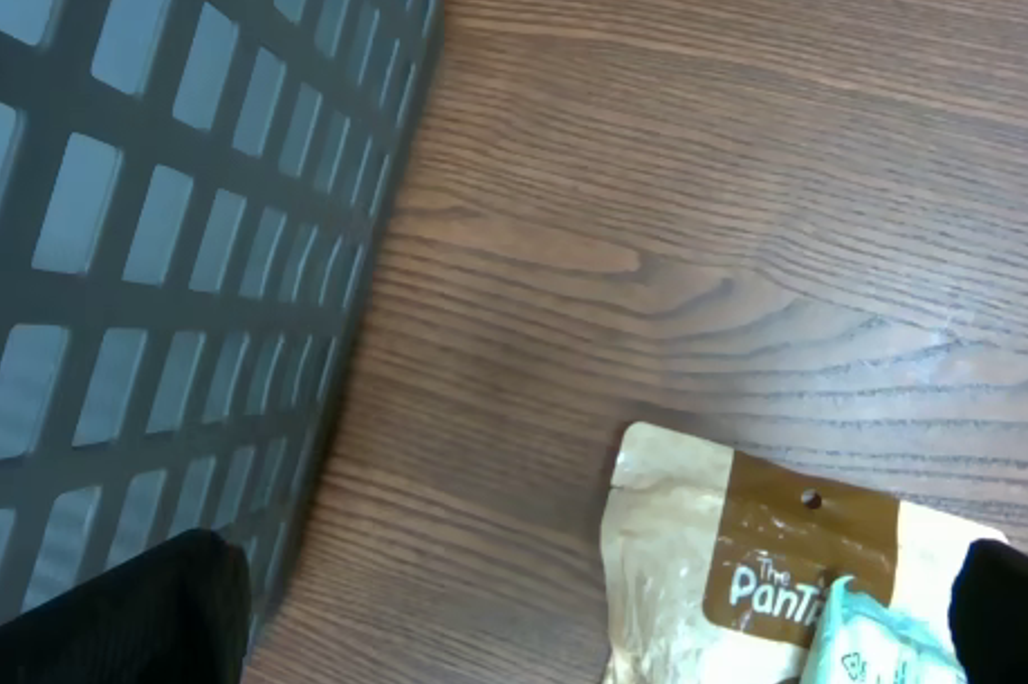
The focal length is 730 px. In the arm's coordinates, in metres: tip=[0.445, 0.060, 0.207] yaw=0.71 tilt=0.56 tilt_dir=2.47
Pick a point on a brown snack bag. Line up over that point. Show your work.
Brown snack bag: at (735, 532)
Spot straight below the gripper: (644, 450)
Gap right in the image ≈ 0.034 m
Gap up in the image ≈ -0.029 m
Image right, in the arm's axes = (cos(yaw), sin(yaw)) = (cos(0.71), sin(0.71)) = (0.758, 0.652)
Image up, in the arm's axes = (-sin(yaw), cos(yaw)) = (-0.652, 0.758)
Move = gap right × image right + gap up × image up = 0.034 × (0.758, 0.652) + (-0.029) × (-0.652, 0.758) = (0.045, 0.000) m
New position = tip + move = (0.445, 0.060) + (0.045, 0.000) = (0.490, 0.060) m
Length of the move = √(0.045² + 0.000²) = 0.045 m
Already lined up (within 0.02 m)? 0.045 ≥ 0.02, so no
